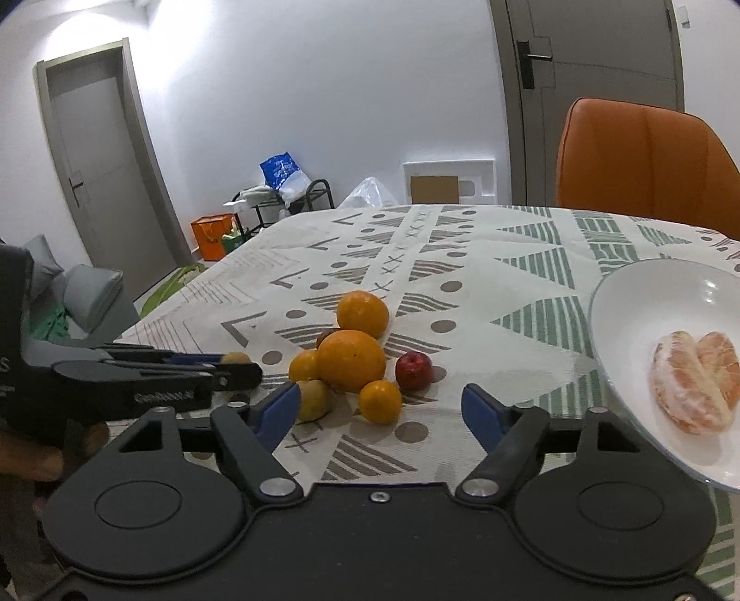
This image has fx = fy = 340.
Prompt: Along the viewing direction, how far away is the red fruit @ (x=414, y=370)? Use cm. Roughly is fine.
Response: 20 cm.

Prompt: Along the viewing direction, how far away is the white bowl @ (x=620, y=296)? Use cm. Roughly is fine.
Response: 20 cm.

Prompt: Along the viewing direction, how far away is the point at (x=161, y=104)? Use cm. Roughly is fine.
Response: 195 cm.

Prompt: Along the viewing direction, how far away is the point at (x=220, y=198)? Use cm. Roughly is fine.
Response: 226 cm.

